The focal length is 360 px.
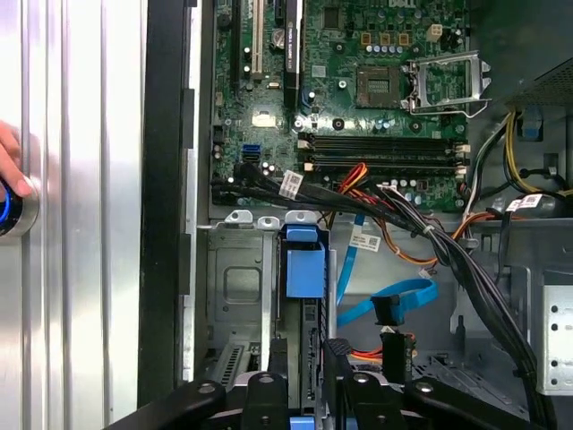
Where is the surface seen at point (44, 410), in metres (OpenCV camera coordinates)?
(-0.238, 0.190, 0.348)

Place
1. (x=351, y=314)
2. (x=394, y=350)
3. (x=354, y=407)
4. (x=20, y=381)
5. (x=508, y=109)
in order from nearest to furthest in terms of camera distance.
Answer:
(x=354, y=407)
(x=394, y=350)
(x=351, y=314)
(x=508, y=109)
(x=20, y=381)

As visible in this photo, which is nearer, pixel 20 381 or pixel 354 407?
pixel 354 407

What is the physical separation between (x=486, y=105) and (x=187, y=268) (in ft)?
0.975

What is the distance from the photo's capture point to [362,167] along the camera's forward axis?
27.9 cm

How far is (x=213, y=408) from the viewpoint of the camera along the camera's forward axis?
0.101m

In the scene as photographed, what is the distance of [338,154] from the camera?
33.2cm

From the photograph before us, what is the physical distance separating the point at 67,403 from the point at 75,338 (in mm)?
65

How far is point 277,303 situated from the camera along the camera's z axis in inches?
7.89

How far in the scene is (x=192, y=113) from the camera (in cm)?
18.6

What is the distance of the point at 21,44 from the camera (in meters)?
0.355

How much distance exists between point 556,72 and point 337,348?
0.831ft

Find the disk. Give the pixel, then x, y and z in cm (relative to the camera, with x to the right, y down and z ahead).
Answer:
[302, 270], at (1.0, 2.8, 19.7)

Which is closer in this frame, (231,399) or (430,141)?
(231,399)

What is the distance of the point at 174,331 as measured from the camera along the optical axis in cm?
17.8

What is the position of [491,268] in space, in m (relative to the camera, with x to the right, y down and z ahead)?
(0.168, 0.040, 0.286)

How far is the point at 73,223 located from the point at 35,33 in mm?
196

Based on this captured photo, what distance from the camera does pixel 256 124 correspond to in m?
0.337
